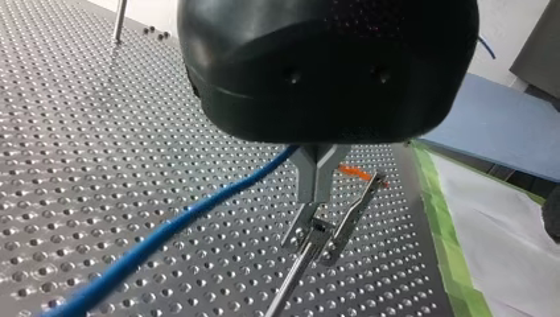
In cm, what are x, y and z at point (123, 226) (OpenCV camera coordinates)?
(-13.4, 4.6, 33.4)

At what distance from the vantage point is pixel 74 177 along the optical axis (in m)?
0.361

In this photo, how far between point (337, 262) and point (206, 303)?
0.150m

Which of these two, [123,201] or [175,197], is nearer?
[123,201]

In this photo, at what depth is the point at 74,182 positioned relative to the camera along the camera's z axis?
355 mm

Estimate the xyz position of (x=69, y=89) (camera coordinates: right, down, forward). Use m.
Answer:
(-0.260, -0.099, 0.488)

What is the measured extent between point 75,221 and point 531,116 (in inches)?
46.79

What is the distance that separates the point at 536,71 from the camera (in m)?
1.307

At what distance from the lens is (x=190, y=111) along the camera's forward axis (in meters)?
0.561

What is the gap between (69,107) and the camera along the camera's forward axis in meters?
0.454

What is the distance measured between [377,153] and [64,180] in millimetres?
494

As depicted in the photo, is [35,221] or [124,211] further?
[124,211]

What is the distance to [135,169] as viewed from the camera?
1.325 ft

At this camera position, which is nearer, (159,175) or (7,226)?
(7,226)

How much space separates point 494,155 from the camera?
0.888m

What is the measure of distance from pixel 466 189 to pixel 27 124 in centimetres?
67.6

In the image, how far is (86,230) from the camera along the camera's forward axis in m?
0.316
